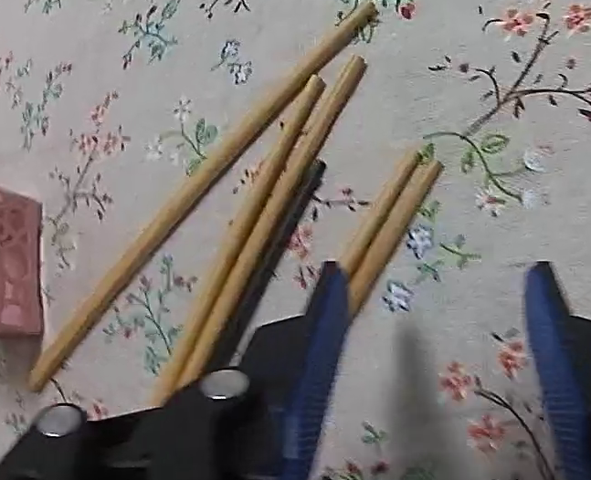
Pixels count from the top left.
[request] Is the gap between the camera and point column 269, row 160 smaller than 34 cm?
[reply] yes
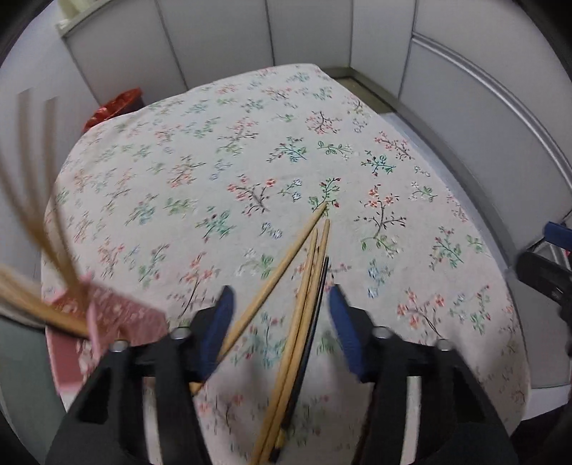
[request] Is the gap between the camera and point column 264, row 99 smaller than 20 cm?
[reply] no
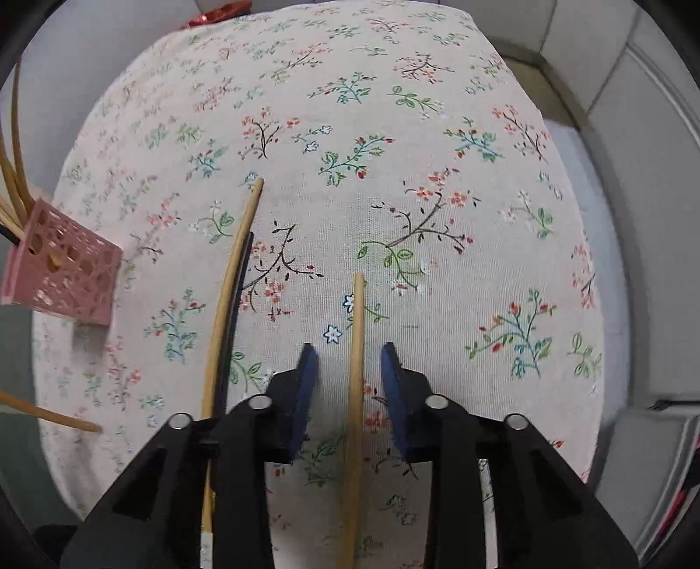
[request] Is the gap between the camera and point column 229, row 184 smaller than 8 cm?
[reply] no
